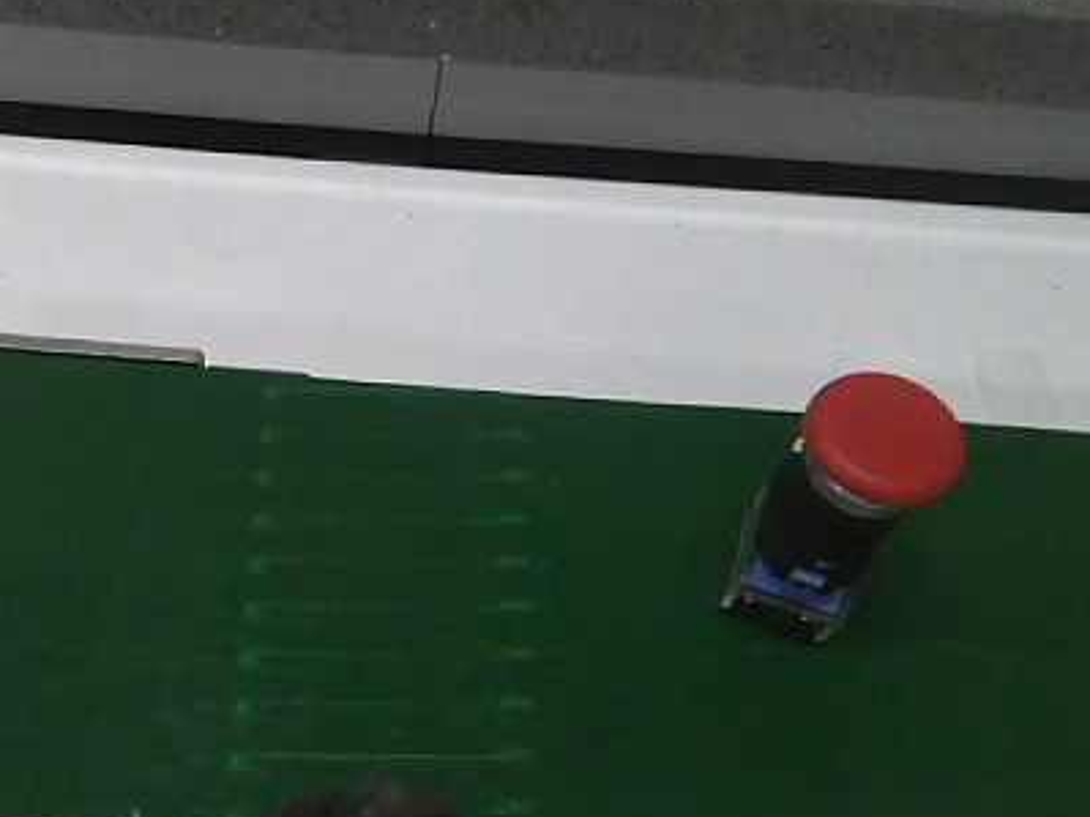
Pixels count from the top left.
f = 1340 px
Query: Measure how far the green conveyor belt at pixel (x=198, y=597) and the red button at pixel (x=883, y=435) are from each other. Report lengths in mm.
Result: 186
Query: From this photo, how wide is the red button (mm)?
Result: 39
Query: Give me the range from the camera to the green conveyor belt. Report lengths in mm.
Result: 378
